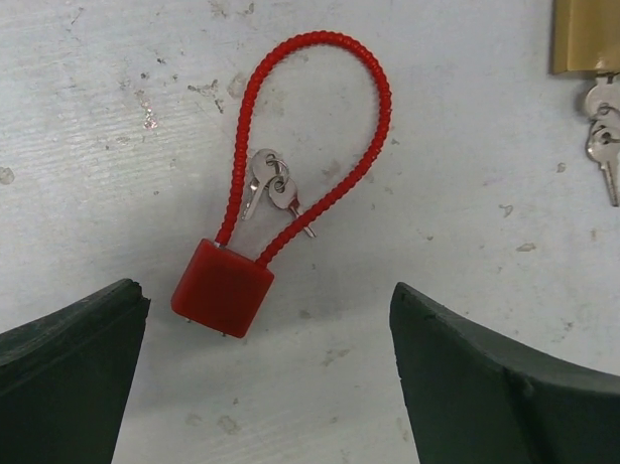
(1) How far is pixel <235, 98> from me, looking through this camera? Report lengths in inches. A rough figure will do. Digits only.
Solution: 7
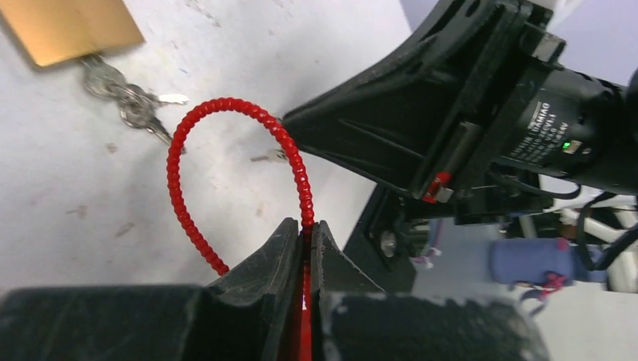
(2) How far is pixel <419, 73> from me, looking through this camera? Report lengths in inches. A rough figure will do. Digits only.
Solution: 6
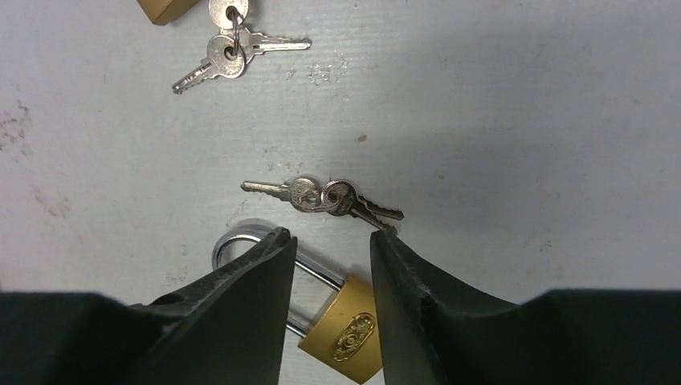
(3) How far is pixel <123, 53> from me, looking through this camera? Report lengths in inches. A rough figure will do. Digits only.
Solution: 7
